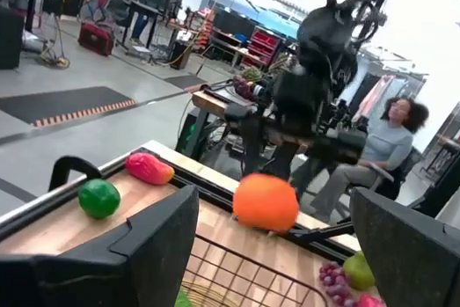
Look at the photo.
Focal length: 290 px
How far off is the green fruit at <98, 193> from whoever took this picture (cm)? It's about 53.6 cm away.
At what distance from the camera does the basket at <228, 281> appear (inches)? 21.5 in or so.
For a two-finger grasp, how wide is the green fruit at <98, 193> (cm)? About 7.5 cm, judging by the image.
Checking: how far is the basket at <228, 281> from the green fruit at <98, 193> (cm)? Somewhere around 29.7 cm.
